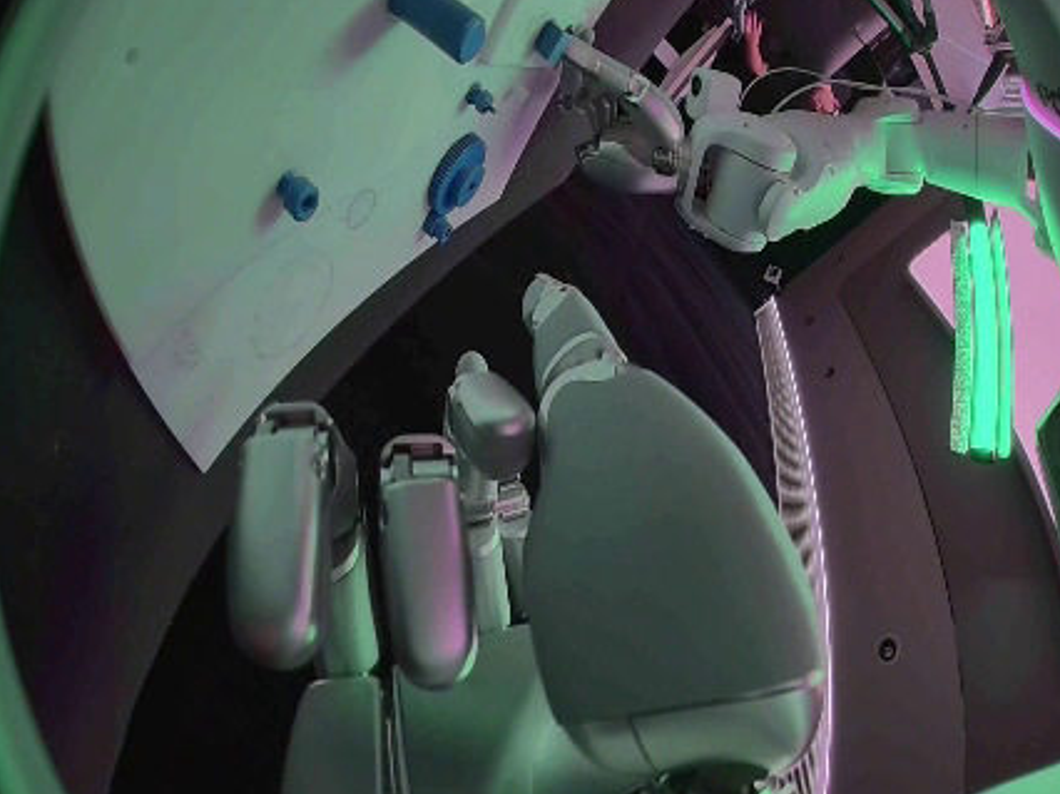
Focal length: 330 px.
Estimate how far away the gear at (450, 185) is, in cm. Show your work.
True size ≈ 6.1 cm
Edge pixels: (433, 212), (481, 139)
Size in the image = √((481 - 433)² + (212 - 139)²) = 87 px
Depth = focal length · true size / size in the image = 330 · 6.1 / 87 = 23.1 cm
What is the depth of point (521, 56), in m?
0.182
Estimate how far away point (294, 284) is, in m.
0.145
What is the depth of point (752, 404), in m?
2.160
